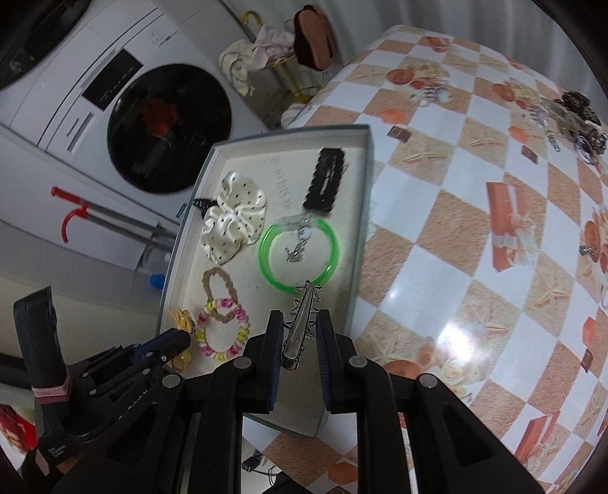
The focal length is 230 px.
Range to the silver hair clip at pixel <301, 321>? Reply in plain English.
Measured from the camera, the silver hair clip at pixel <301, 321> is 0.131 m away.

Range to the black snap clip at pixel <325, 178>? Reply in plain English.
Measured from the camera, the black snap clip at pixel <325, 178> is 0.223 m away.

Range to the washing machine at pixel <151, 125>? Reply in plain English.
Measured from the camera, the washing machine at pixel <151, 125> is 0.568 m away.

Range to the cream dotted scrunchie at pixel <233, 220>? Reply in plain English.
Measured from the camera, the cream dotted scrunchie at pixel <233, 220> is 0.220 m away.

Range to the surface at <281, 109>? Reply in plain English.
Measured from the camera, the surface at <281, 109> is 1.143 m away.

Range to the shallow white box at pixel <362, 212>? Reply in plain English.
Measured from the camera, the shallow white box at pixel <362, 212> is 0.193 m away.

